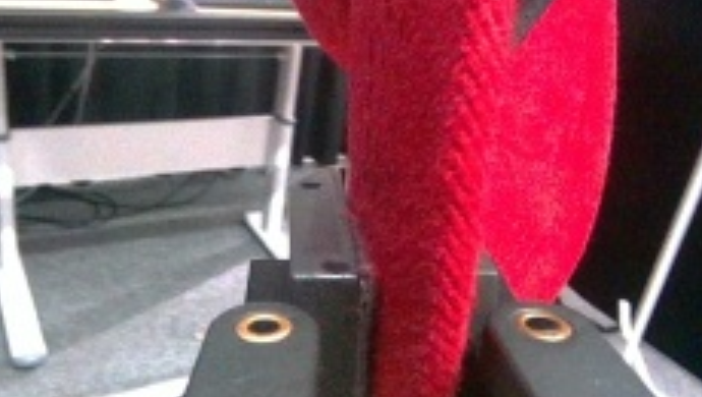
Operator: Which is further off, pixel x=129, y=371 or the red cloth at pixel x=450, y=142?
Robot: pixel x=129, y=371
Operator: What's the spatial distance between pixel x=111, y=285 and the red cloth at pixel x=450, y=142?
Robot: 1.74 m
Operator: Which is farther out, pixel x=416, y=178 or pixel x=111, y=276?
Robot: pixel x=111, y=276
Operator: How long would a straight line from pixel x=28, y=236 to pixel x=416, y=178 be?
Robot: 1.97 m
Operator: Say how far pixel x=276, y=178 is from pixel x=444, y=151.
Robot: 1.82 m
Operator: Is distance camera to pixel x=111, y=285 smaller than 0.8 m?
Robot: no
